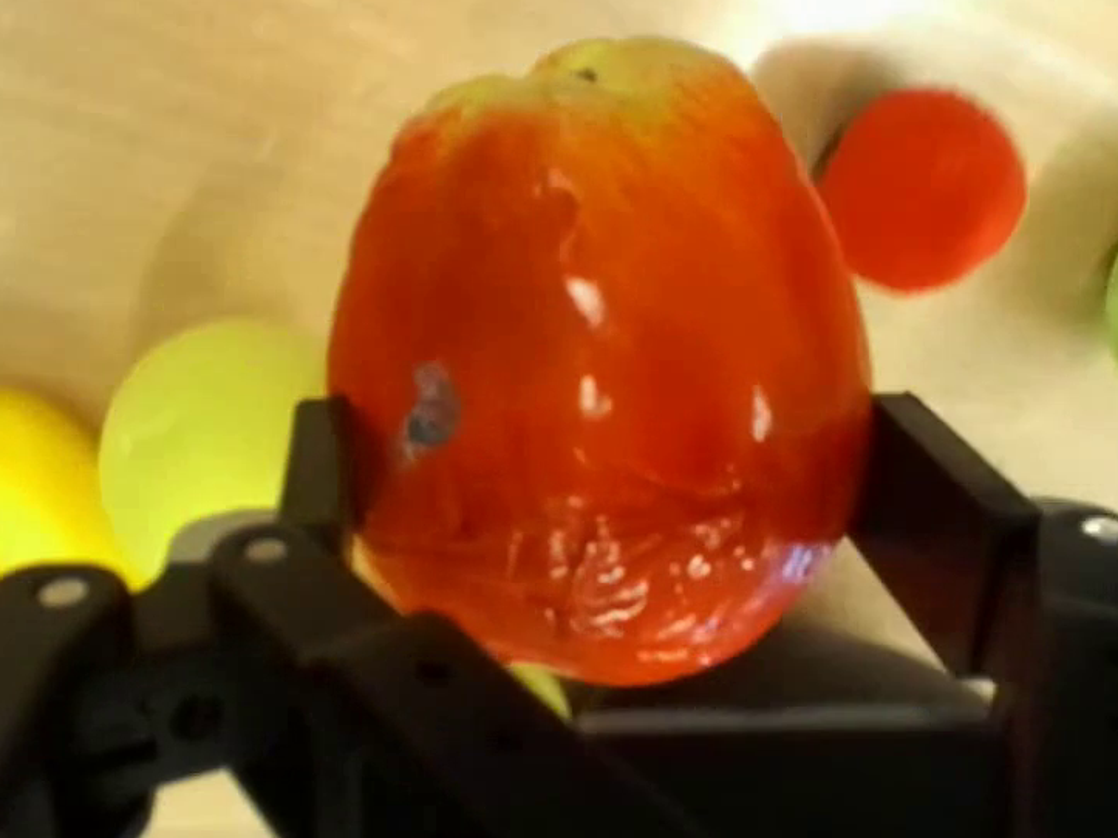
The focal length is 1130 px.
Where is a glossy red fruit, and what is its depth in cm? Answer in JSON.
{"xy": [599, 376], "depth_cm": 12.6}
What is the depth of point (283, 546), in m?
0.117
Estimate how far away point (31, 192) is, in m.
0.219
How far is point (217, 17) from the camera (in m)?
0.213
